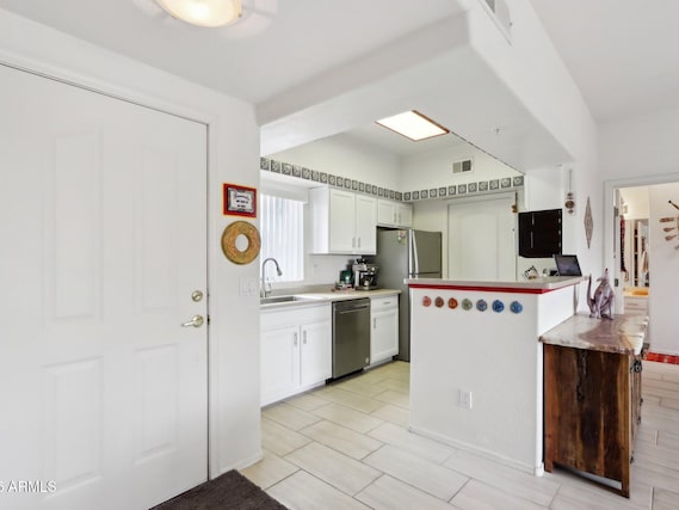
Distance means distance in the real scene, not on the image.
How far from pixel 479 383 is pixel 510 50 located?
1.95 metres

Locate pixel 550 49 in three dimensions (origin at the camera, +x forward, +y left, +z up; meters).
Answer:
(2.67, -1.53, 1.49)

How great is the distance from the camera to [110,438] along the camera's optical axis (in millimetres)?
1788

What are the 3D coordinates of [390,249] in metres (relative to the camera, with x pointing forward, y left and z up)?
(4.79, -0.66, 0.07)

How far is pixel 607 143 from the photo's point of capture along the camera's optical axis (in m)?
4.14

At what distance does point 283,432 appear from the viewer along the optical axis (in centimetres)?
276

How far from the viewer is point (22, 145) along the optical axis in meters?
1.57

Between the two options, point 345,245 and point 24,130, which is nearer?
point 24,130

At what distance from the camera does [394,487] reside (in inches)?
81.0

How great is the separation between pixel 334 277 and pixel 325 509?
9.76 ft

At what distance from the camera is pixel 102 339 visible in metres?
1.77

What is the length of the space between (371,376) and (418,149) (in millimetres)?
3072

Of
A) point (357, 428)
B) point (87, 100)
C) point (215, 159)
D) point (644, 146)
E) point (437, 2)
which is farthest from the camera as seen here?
point (644, 146)

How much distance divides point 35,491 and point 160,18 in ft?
6.57

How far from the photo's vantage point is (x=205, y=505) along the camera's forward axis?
1.92 m

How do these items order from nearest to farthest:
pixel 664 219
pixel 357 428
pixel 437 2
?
pixel 437 2 → pixel 357 428 → pixel 664 219

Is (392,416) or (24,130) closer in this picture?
(24,130)

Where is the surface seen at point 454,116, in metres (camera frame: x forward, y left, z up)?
(2.33, -0.72, 0.87)

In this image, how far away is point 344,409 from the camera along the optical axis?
317cm

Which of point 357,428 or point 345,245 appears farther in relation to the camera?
point 345,245

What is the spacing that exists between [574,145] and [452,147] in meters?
1.86

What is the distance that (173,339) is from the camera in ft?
6.61

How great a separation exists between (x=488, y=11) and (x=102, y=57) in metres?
1.78
